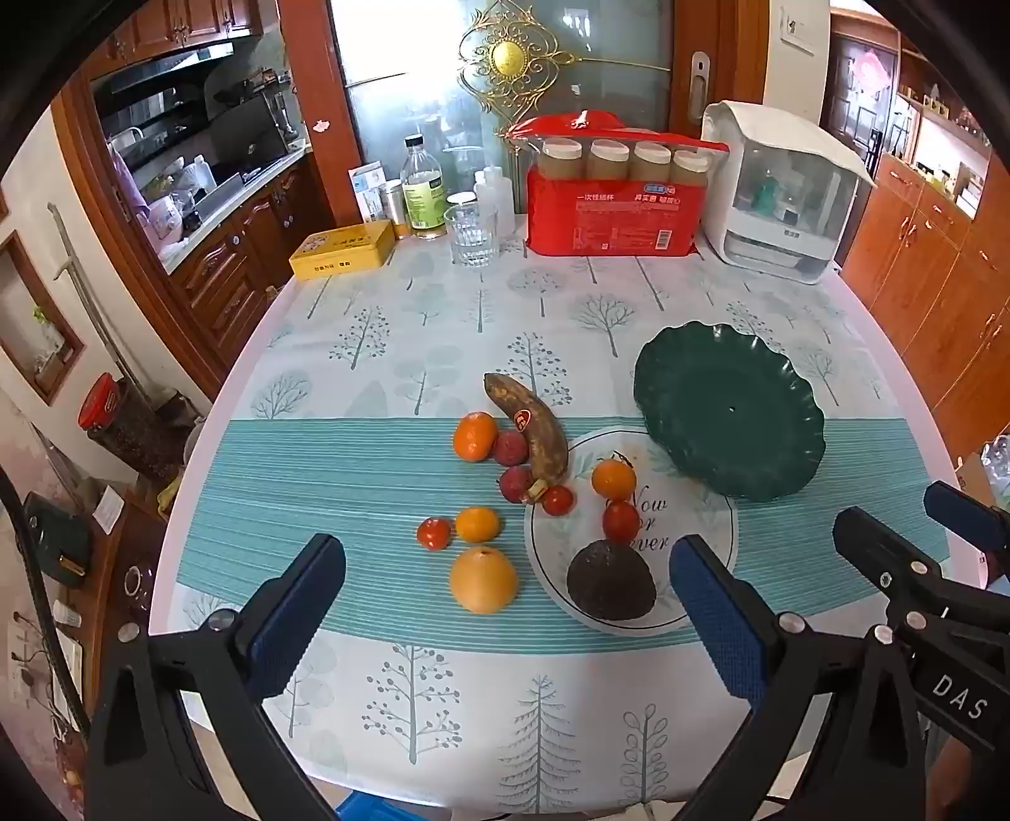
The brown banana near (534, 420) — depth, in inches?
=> 14.1
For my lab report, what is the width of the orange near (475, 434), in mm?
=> 37
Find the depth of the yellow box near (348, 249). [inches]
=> 22.6
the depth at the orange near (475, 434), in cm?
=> 35.1
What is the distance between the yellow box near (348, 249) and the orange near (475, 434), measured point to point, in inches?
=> 17.7
